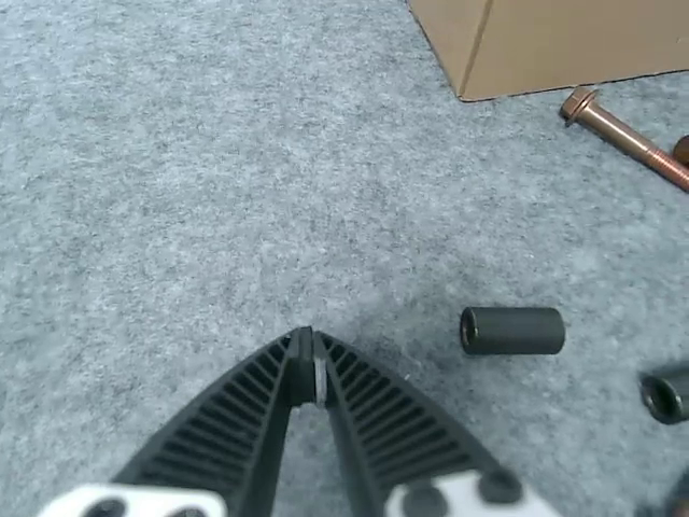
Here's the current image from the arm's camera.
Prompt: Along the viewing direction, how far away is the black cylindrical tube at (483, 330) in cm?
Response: 17.8cm

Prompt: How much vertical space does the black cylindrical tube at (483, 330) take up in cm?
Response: 1.7cm

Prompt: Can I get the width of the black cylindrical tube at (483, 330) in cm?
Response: 1.7cm

